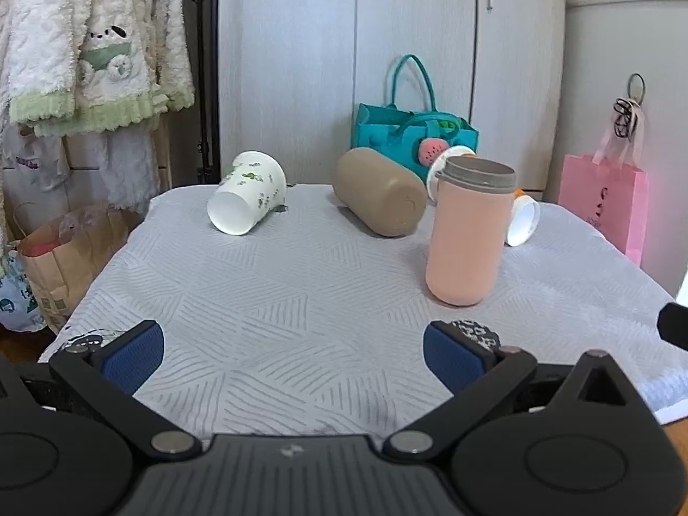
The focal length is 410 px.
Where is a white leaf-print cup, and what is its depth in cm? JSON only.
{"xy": [247, 200], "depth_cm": 39.3}
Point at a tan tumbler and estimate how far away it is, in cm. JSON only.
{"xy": [380, 200], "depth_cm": 39.2}
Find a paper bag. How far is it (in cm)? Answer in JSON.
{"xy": [67, 253], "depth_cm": 88.2}
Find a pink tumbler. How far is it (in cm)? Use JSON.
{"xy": [467, 231], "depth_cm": 27.7}
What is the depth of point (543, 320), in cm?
28.3
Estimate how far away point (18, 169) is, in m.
1.07
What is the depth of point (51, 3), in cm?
47.0
